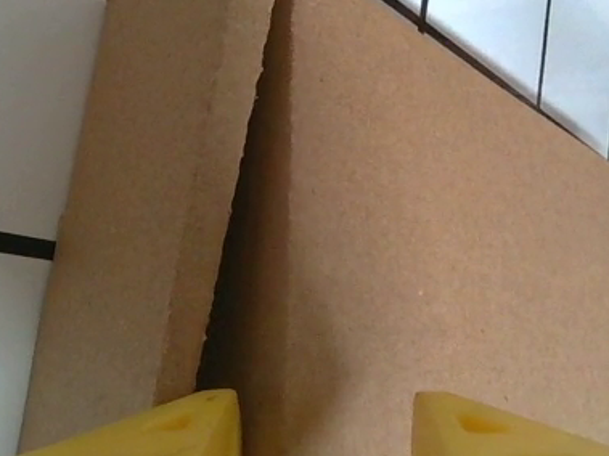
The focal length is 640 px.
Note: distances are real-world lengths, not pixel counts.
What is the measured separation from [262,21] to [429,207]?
54 millimetres

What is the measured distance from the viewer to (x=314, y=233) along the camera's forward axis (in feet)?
0.349

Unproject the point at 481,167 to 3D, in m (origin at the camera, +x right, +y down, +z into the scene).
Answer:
(0.043, -0.015, 0.152)

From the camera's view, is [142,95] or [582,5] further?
[582,5]

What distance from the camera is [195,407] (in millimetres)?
85

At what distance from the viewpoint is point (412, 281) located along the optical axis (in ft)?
0.410

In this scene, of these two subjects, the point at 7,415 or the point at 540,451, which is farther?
the point at 7,415

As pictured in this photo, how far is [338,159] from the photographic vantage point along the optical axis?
0.113 m

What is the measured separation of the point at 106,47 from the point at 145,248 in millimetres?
52

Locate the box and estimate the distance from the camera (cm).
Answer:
[461,251], 14.1 cm

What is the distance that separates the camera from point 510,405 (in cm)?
15.1

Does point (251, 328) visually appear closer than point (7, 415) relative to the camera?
Yes

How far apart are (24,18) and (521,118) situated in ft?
0.404

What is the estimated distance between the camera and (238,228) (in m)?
0.105

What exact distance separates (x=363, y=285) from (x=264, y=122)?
0.111 ft

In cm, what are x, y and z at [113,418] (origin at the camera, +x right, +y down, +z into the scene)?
(-3.0, 3.0, 10.1)

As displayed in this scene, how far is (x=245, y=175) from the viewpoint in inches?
4.10

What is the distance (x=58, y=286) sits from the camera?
0.127 meters
